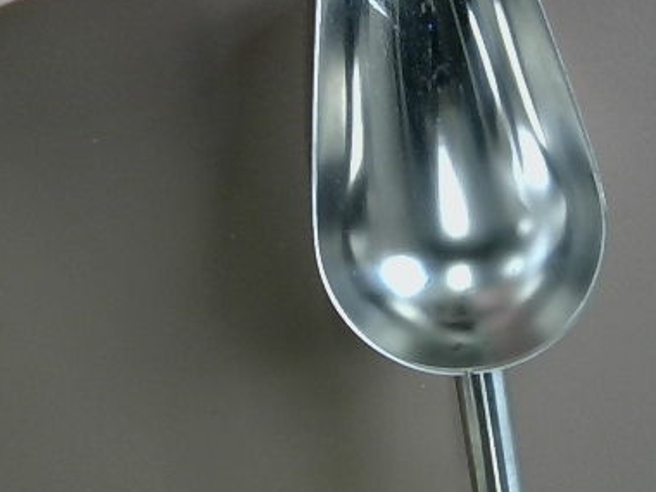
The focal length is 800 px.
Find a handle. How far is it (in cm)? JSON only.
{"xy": [482, 392], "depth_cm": 27.4}
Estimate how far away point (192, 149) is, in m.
0.29
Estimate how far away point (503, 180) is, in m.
0.28
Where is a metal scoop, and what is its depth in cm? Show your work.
Location: (460, 197)
Edge pixels: (321, 274), (596, 274)
Size in pixels = 596 - 321 = 275 px
Physical size ~ 9.2 cm
Distance = focal length * physical size / size in pixels = 800 * 9.2 / 275 = 26.8 cm
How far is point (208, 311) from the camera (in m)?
0.31
